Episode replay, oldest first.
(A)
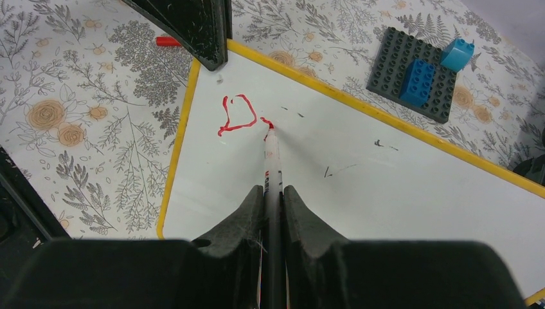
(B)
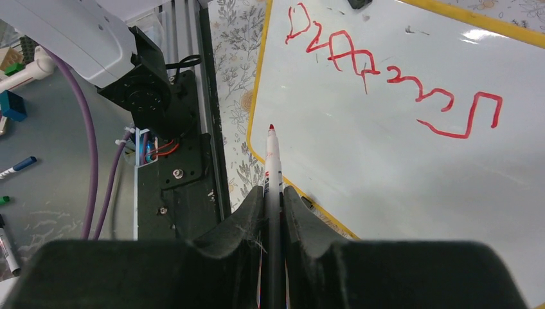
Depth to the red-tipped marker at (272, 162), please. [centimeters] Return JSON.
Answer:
{"value_cm": 15.8}
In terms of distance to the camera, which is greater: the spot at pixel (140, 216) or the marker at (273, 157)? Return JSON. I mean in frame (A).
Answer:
{"value": "spot at pixel (140, 216)"}
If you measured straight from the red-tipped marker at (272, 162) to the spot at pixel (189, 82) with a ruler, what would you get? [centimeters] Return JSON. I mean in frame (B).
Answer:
{"value_cm": 35.5}
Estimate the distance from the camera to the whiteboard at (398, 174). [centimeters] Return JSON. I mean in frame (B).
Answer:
{"value_cm": 22.4}
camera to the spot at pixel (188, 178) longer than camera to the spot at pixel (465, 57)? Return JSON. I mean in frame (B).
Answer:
{"value": true}
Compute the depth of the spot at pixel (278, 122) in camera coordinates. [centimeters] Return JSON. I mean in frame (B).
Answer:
{"value_cm": 29.9}
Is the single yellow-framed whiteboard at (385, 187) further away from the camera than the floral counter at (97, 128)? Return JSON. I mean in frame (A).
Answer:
{"value": false}
